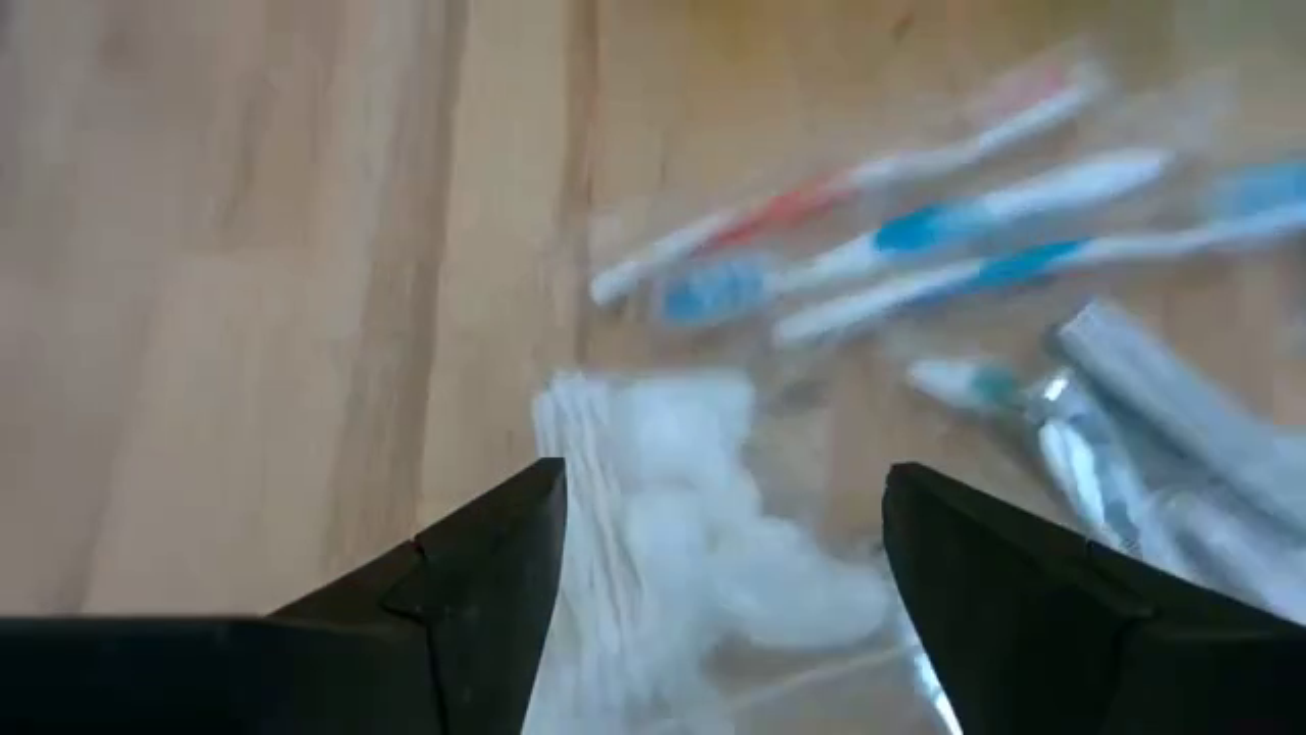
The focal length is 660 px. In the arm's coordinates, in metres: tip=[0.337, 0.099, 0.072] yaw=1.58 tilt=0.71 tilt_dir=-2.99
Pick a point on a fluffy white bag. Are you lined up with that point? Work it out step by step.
Fluffy white bag: pixel (694, 513)
Where the gripper would land if it went straight down: (727, 527)
Error right in the image ≈ -0.009 m
Error up in the image ≈ 0.003 m
Image right, in the arm's axes = (cos(yaw), sin(yaw)) = (cos(1.58), sin(1.58)) = (-0.009, 1.000)
Image up, in the arm's axes = (-sin(yaw), cos(yaw)) = (-1.000, -0.009)
Move = error right × image right + error up × image up = -0.009 × (-0.009, 1.000) + 0.003 × (-1.000, -0.009) = (-0.003, -0.009) m
Goal = tip + move = (0.337, 0.099) + (-0.003, -0.009) = (0.334, 0.090) m
Distance to move = √((-0.003)² + (-0.009)²) = 0.009 m
Lined up (within 0.02 m)? 0.009 < 0.02, so yes
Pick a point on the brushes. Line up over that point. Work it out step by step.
Brushes: pixel (960, 213)
Where the gripper would land if it went straight down: (727, 527)
Error right in the image ≈ 0.069 m
Error up in the image ≈ 0.086 m
Image right, in the arm's axes = (cos(yaw), sin(yaw)) = (cos(1.58), sin(1.58)) = (-0.009, 1.000)
Image up, in the arm's axes = (-sin(yaw), cos(yaw)) = (-1.000, -0.009)
Move = error right × image right + error up × image up = 0.069 × (-0.009, 1.000) + 0.086 × (-1.000, -0.009) = (-0.087, 0.068) m
Goal = tip + move = (0.337, 0.099) + (-0.087, 0.068) = (0.250, 0.167) m
Distance to move = √((-0.087)² + 0.068²) = 0.110 m
Lined up before moving (within 0.02 m)? 0.110 ≥ 0.02, so no
